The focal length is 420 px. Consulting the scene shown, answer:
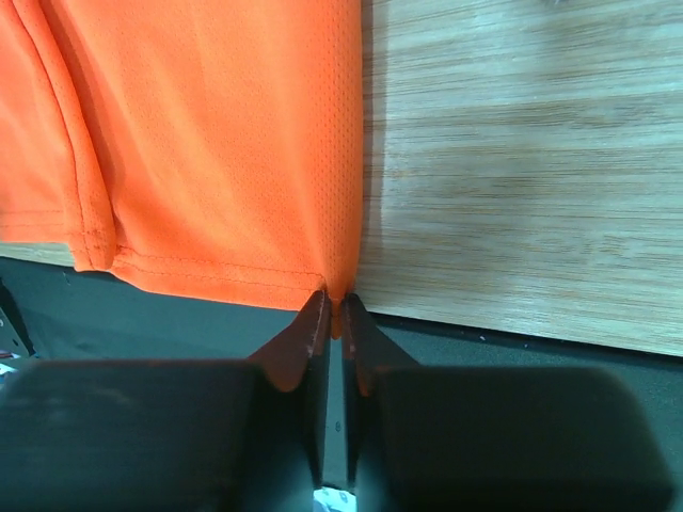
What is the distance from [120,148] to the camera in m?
0.16

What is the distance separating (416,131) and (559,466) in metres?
0.10

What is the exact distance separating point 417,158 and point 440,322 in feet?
0.18

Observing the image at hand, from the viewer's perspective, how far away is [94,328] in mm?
257

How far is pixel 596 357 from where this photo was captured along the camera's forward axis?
0.388 feet

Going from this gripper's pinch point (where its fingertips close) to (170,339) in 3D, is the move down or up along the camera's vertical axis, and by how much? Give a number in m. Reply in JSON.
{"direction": "down", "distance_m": 0.027}

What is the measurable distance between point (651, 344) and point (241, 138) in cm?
13.2

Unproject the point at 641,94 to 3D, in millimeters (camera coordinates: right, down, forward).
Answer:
(63, -34, 87)

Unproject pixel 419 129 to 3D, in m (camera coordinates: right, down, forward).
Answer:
(0.020, -0.034, 0.111)

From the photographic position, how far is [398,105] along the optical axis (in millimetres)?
111

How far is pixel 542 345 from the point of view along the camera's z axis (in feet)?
0.41

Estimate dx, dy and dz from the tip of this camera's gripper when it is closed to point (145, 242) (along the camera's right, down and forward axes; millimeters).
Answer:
(-78, -23, 21)

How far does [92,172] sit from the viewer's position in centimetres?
16.9

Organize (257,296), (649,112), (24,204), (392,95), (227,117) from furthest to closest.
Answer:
(24,204), (257,296), (227,117), (392,95), (649,112)

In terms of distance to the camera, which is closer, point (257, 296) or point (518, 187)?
point (518, 187)

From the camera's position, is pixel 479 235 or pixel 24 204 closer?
pixel 479 235

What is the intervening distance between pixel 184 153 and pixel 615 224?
0.439 ft

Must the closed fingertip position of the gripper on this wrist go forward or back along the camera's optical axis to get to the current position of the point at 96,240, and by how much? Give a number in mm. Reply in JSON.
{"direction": "forward", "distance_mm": 25}

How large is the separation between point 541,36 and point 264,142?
80 mm

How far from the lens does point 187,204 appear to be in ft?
0.51

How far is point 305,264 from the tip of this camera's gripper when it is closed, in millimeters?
19

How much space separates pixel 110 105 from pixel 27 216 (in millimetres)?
106

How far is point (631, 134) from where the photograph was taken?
0.298 feet

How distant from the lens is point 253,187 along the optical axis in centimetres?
13.9

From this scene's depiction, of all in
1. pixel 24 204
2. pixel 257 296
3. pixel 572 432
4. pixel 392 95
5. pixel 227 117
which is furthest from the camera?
pixel 24 204

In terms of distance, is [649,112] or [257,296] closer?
[649,112]

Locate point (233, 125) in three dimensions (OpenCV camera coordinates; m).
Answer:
(-0.035, -0.042, 0.134)
